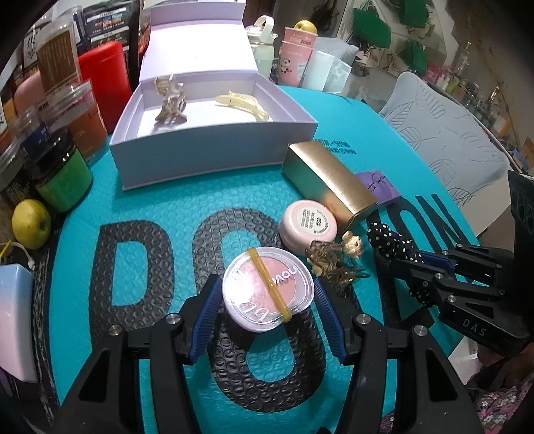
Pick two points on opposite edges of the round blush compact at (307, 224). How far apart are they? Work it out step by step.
Real size ≈ 5.1 cm
Edges: (280, 238), (331, 212)
Size in pixels = √((331 − 280)² + (238 − 212)²) = 57 px
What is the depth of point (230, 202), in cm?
19.3
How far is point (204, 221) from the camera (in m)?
0.18
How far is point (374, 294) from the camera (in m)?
0.16
